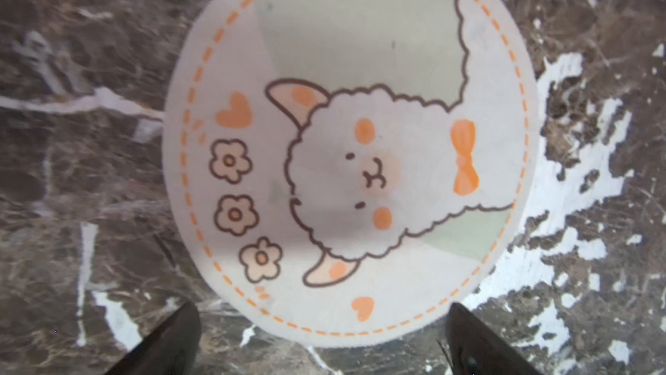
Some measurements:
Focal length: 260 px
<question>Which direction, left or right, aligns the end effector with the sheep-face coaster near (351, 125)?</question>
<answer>I'm going with right.</answer>
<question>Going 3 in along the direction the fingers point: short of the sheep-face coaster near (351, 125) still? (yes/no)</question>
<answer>No.</answer>
